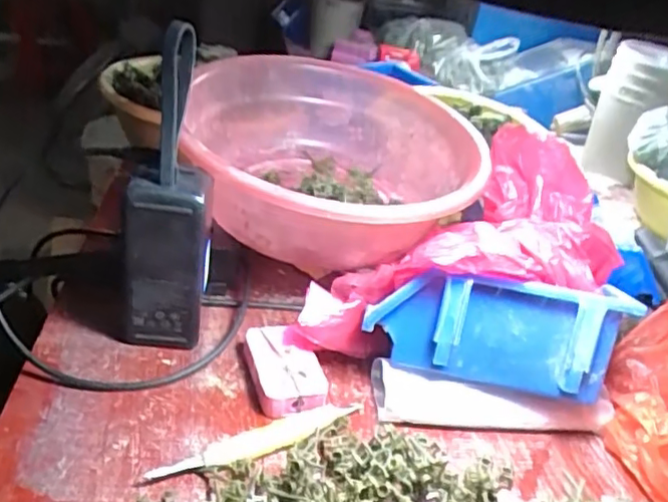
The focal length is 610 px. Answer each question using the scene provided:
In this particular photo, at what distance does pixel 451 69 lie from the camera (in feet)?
3.624

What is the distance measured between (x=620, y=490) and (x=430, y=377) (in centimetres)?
14.7

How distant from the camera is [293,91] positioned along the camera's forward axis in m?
0.581

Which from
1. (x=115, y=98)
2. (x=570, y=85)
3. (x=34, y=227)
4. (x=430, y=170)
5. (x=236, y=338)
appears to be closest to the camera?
(x=236, y=338)

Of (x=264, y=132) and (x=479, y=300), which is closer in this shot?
(x=479, y=300)

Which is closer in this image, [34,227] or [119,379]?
[119,379]

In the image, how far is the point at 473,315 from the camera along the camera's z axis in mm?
415

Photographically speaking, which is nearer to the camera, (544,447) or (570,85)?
(544,447)

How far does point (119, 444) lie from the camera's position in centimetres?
37.8

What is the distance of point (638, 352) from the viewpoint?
1.652ft

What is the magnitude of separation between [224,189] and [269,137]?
20.6 centimetres

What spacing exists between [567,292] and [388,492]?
7.01 inches

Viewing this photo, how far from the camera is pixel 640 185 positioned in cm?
81.8

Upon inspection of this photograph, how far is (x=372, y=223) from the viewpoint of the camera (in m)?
0.411

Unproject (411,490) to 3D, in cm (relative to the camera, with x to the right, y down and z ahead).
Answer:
(4.5, 13.9, 35.3)

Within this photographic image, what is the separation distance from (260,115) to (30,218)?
1.250 m

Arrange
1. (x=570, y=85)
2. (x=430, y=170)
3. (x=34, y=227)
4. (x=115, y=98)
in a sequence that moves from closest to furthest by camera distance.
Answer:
(x=430, y=170) → (x=115, y=98) → (x=570, y=85) → (x=34, y=227)

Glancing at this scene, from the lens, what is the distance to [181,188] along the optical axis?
386 mm

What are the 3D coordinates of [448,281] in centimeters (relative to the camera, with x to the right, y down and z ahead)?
(7.7, 2.0, 40.6)

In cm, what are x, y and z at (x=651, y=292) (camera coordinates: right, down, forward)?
(31.2, 4.1, 59.6)

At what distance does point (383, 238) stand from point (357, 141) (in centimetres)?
21.2

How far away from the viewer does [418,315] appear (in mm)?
418

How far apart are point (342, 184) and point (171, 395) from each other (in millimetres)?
224
